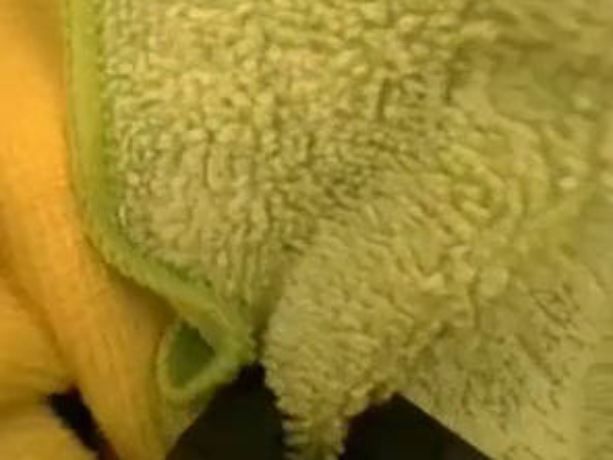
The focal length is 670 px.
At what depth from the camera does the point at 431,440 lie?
0.072 metres

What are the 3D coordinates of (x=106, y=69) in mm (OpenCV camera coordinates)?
(-29, -23, 94)

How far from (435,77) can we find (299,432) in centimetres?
4.9

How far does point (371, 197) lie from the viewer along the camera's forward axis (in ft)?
0.302

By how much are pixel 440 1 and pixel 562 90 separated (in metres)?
0.019

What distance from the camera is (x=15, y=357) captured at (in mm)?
90

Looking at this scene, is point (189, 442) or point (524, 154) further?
point (524, 154)

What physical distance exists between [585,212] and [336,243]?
0.031m

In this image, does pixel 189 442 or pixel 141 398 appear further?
pixel 141 398

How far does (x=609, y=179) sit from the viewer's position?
0.089 m

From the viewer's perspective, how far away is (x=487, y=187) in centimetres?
8.9

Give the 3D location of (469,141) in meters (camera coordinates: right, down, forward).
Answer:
(0.020, -0.011, 0.090)

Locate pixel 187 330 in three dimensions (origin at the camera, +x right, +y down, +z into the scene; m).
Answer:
(-0.017, 0.014, 0.093)

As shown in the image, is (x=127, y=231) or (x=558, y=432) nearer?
(x=127, y=231)

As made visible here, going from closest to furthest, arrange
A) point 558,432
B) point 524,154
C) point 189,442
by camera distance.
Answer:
point 189,442, point 524,154, point 558,432

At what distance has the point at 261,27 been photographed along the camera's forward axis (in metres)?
0.092

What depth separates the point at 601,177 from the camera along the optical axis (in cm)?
8.9

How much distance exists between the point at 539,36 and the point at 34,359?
79mm

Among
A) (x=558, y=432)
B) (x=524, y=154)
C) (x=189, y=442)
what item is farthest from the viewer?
(x=558, y=432)

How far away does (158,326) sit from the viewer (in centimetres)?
9.5

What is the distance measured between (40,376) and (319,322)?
1.63 inches

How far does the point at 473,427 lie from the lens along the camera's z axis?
0.355 feet

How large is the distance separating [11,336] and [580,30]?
0.084 meters
